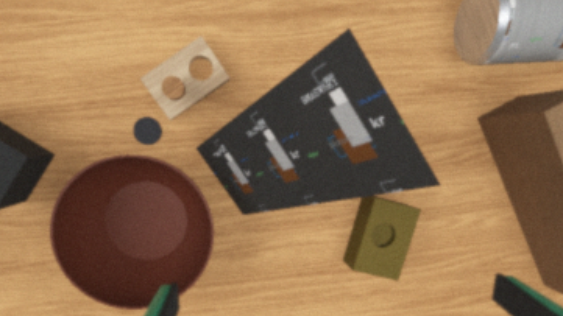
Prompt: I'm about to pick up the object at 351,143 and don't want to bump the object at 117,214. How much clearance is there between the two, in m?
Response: 0.029 m.

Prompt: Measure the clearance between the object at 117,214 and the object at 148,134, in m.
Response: 0.025 m.

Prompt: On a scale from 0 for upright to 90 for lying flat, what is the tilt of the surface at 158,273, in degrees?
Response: 36°.

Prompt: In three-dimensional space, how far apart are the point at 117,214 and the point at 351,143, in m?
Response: 0.231 m.

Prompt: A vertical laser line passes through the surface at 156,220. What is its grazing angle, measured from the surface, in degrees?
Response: 90°.

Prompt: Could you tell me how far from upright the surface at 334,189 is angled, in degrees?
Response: 25°.

